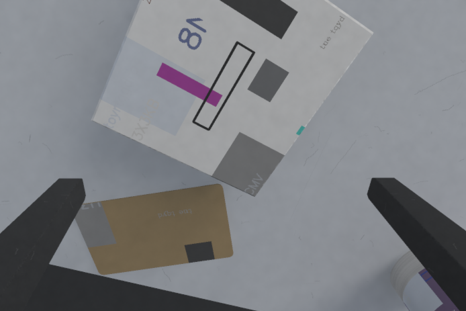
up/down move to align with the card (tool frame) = 0.06m down
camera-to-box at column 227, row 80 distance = 0.12m
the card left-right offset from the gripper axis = 0.04m left
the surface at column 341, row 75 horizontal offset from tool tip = 0.04m right
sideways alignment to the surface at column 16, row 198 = 0.11m left
